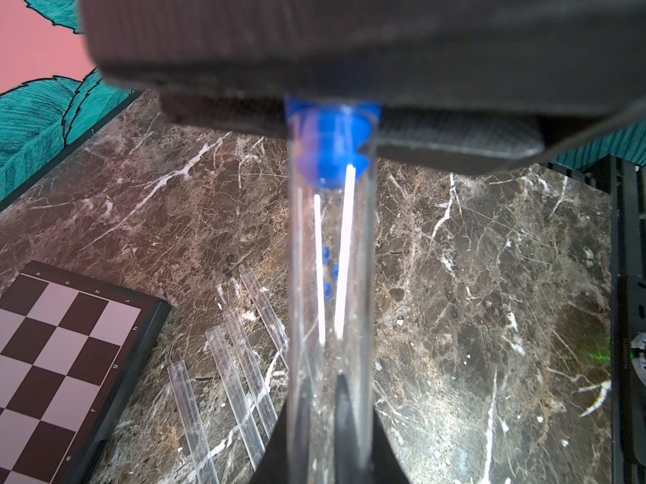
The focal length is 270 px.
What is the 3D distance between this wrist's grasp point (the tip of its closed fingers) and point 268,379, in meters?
0.206

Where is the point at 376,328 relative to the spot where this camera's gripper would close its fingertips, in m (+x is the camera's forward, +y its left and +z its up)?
(0.210, -0.060, -0.042)

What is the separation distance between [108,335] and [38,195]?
223 mm

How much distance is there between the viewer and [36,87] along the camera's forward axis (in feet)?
1.113

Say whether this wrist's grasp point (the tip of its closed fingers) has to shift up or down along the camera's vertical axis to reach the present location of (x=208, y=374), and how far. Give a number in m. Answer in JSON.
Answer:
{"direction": "down", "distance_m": 0.075}

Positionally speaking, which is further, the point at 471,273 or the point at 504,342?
the point at 471,273

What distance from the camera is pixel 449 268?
344 millimetres

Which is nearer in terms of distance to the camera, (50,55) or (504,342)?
(504,342)

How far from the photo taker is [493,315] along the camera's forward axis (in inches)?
12.74

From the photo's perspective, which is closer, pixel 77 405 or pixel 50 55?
pixel 77 405

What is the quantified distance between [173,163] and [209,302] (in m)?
0.196

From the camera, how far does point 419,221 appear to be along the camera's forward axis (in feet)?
1.208

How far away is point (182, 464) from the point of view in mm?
245

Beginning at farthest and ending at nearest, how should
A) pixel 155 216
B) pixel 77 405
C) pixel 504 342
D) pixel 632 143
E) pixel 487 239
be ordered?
pixel 632 143, pixel 487 239, pixel 155 216, pixel 504 342, pixel 77 405

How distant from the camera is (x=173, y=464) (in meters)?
0.244

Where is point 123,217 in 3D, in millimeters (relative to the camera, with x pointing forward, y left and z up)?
(334, 246, 29)

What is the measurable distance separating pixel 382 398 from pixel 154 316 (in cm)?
23.9

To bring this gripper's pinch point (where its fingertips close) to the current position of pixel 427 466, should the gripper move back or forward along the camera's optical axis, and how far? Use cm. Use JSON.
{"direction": "forward", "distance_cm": 16.3}

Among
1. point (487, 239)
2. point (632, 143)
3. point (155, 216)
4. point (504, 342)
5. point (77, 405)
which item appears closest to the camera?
point (77, 405)

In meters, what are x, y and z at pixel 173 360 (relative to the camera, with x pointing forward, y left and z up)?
(0.277, 0.150, -0.112)

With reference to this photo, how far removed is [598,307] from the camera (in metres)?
0.338

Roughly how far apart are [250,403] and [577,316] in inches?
15.30

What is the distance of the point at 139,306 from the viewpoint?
268mm

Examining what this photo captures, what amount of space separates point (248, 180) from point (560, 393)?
43.1cm

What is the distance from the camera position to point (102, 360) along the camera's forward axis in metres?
0.246

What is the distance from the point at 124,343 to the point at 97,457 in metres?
0.088

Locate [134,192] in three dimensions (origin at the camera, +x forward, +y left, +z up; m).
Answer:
(0.349, 0.243, 0.060)
